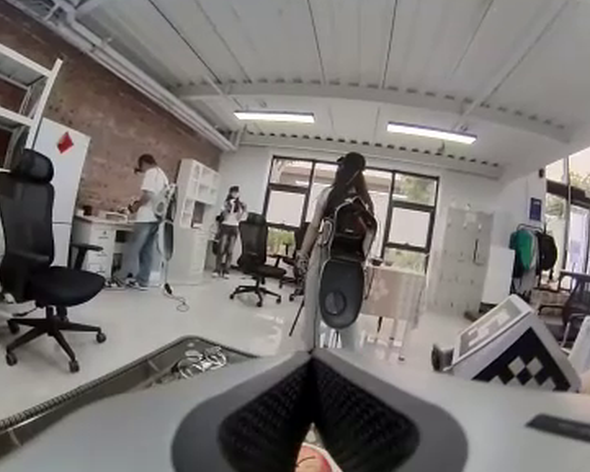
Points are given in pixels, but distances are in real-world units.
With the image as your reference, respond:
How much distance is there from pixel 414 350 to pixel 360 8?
2.930 meters

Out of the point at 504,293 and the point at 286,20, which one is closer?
the point at 286,20

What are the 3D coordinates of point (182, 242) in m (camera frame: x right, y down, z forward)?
(-1.642, 0.098, 3.398)

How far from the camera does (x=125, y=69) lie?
1951 millimetres

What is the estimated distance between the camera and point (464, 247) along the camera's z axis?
3.410 metres

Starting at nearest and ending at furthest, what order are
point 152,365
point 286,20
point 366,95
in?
1. point 152,365
2. point 286,20
3. point 366,95

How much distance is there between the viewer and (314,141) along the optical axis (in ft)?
13.166

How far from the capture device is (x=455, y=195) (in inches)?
144.53

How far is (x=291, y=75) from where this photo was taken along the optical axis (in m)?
2.528

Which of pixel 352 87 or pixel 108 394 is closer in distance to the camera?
pixel 108 394

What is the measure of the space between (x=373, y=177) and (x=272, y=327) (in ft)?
9.912

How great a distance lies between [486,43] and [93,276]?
3307 mm

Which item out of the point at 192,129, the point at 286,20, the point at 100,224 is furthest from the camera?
the point at 192,129

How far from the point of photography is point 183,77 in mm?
2741

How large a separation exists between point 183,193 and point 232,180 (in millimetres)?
1026

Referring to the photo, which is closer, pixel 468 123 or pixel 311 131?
pixel 468 123

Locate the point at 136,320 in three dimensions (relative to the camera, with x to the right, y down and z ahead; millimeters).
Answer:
(-1214, 655, 1648)

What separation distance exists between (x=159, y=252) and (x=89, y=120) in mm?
1629

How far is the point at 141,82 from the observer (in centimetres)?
222.1

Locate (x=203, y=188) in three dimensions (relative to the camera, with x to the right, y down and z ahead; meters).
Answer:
(-1.513, -0.783, 3.883)

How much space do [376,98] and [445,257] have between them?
2586 mm

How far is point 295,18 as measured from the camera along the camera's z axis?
1.667 meters

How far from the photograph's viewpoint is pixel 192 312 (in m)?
2.079
